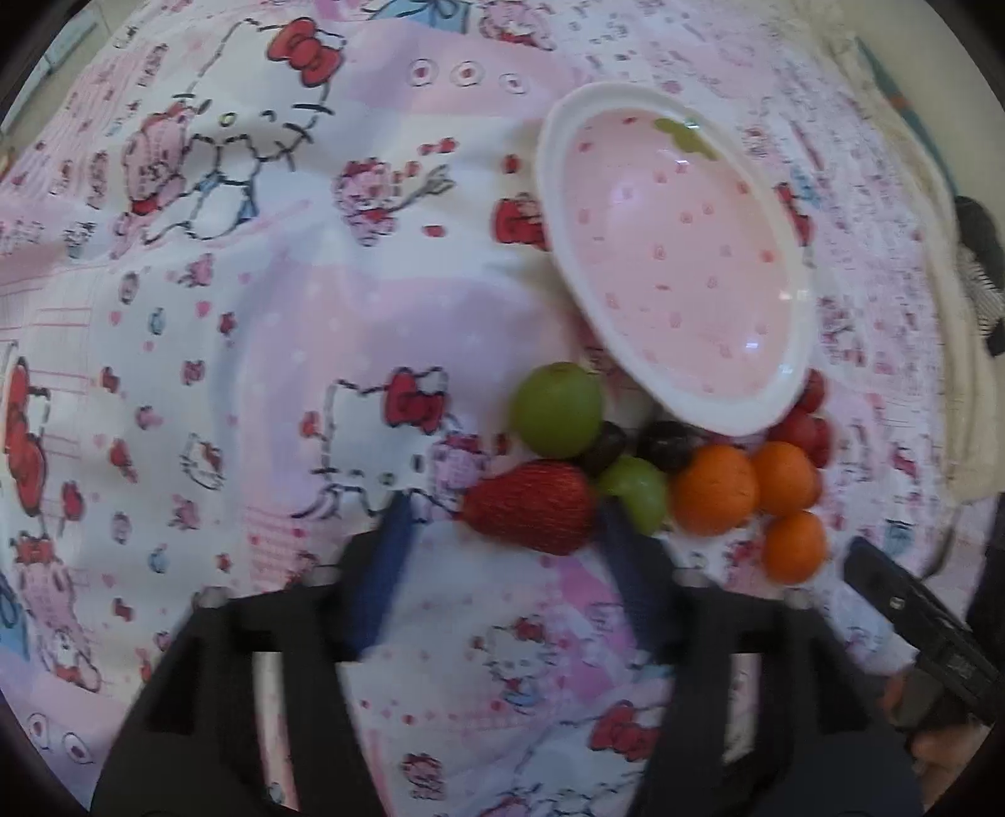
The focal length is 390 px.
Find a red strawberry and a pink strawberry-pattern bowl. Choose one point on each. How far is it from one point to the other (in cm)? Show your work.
Red strawberry: at (534, 513), depth: about 12.1 cm
Pink strawberry-pattern bowl: at (603, 139), depth: about 16.3 cm
Difference across the image: about 17.8 cm
Depth difference = 16.3 - 12.1 = 4.2 cm
Distance = sqrt(difference across the image^2 + depth difference^2) = sqrt(17.8^2 + 4.2^2) = 18.3 cm
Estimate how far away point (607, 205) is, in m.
0.169
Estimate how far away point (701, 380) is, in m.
0.174
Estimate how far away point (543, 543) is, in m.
0.124
